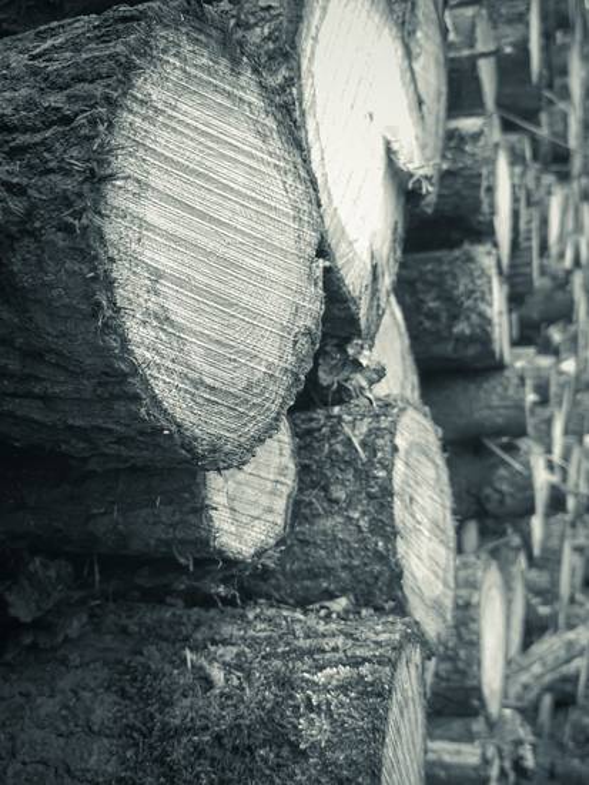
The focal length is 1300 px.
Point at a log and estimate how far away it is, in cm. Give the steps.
Location: (365, 517)
Endpoints: (360, 603), (377, 403)
Size in the image = √((377 - 360)² + (603 - 403)²) = 201 px
True size ≈ 22.6 cm
Distance = focal length × true size / size in the image = 1300 × 22.6 / 201 = 146.2 cm
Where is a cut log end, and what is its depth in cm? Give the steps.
Location: (211, 244)
Endpoints: (186, 34), (233, 463)
Size in the image = √((233 - 186)² + (463 - 34)²) = 432 px
True size ≈ 39.7 cm
Distance = focal length × true size / size in the image = 1300 × 39.7 / 432 = 119.5 cm
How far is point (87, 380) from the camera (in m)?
1.161
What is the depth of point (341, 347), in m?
1.505
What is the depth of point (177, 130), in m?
1.167
